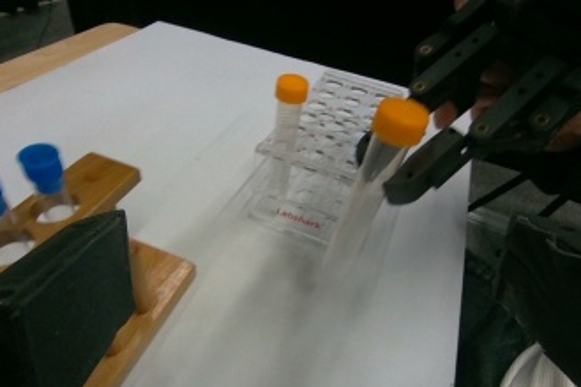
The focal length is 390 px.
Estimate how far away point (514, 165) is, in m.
1.301
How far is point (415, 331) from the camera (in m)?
0.261
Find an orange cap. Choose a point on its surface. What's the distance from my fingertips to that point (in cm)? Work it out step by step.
Where the fingertips would meet: pixel (309, 238), depth ~ 11.4 cm
Orange cap: pixel (403, 115), depth ~ 14.8 cm
Forward = object depth - fingertip depth = 14.8 - 11.4 = 3.4 cm
Right of the fingertips ~ 3.9 cm
Down from the fingertips ~ -4.5 cm
Distance = sqrt(forward**2 + right**2 + down**2) = sqrt(3.4**2 + 3.9**2 + (-4.5)**2) = 6.9 cm
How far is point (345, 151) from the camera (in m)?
0.288
